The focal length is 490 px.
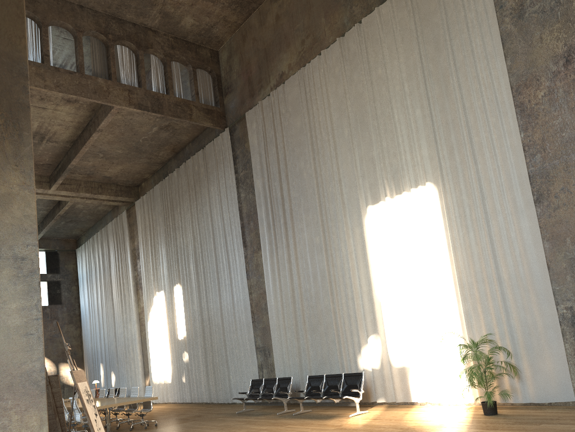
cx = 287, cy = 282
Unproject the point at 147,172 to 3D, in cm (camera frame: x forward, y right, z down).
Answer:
(2024, -575, -450)

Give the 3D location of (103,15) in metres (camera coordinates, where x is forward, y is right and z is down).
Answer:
(14.00, -5.23, -7.57)

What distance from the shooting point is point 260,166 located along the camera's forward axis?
47.0 feet

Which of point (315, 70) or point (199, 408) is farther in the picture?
point (199, 408)

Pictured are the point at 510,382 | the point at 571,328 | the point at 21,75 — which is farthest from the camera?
the point at 510,382

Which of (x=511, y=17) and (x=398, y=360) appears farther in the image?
(x=398, y=360)

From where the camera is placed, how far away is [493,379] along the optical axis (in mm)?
8177

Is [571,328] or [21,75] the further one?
[571,328]

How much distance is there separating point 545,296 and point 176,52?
1287 cm

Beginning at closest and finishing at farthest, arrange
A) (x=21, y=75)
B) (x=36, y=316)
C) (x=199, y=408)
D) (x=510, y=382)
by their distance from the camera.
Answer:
(x=36, y=316) < (x=21, y=75) < (x=510, y=382) < (x=199, y=408)

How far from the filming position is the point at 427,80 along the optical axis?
9.98 m

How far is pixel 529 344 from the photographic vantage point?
8.44 m

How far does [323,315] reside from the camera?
12354mm

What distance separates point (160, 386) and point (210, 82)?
37.7 feet

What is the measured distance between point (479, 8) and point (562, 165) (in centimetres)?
340

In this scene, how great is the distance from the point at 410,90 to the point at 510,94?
2188 mm

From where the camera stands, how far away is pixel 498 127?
8.79m

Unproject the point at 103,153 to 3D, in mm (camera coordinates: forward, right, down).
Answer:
(17930, -6682, -4699)

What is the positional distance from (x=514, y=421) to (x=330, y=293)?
5.54 meters

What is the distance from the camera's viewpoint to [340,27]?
12048mm

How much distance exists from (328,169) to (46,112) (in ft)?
29.2

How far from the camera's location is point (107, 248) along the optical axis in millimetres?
24126

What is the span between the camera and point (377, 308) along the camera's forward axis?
11.0m
